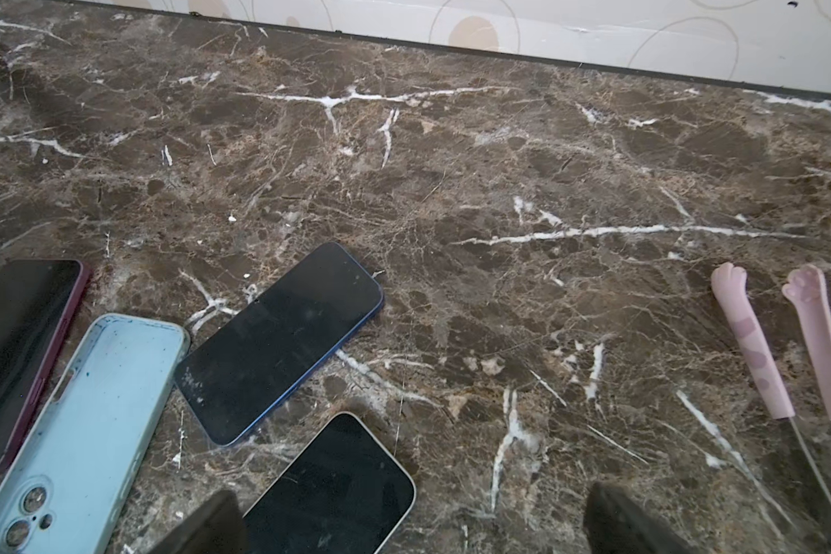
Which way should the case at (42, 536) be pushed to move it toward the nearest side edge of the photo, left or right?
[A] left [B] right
A
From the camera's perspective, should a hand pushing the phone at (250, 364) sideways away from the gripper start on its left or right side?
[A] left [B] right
B
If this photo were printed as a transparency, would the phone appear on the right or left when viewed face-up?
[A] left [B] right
A
